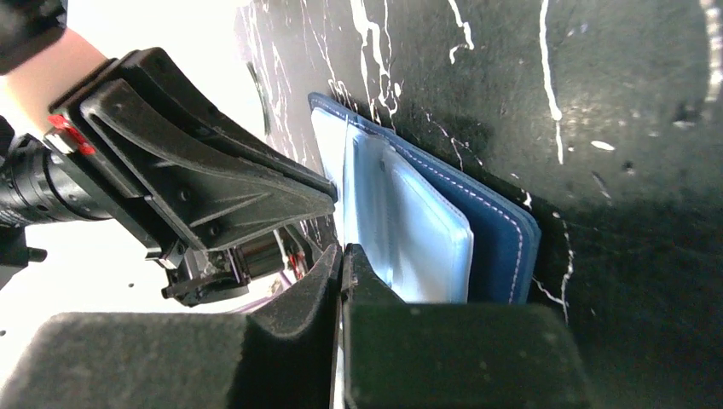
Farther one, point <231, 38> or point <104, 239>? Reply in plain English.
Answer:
Point <104, 239> is further away.
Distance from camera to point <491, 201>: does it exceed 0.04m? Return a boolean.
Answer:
true
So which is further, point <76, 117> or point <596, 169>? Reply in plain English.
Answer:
Point <76, 117> is further away.
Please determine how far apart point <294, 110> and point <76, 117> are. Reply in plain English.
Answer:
Estimated: 0.143m.
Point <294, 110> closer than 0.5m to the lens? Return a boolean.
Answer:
true
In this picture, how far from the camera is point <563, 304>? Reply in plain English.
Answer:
It's 0.097m away.
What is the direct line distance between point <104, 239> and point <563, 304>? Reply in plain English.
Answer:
I get 0.705m.
